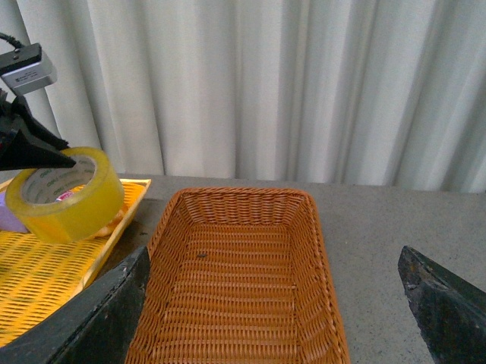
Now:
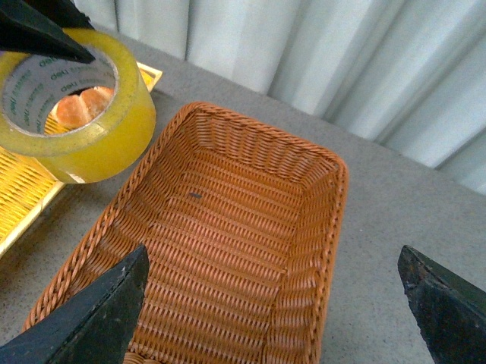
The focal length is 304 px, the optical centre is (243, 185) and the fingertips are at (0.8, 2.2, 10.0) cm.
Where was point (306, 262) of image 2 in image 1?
[308, 275]
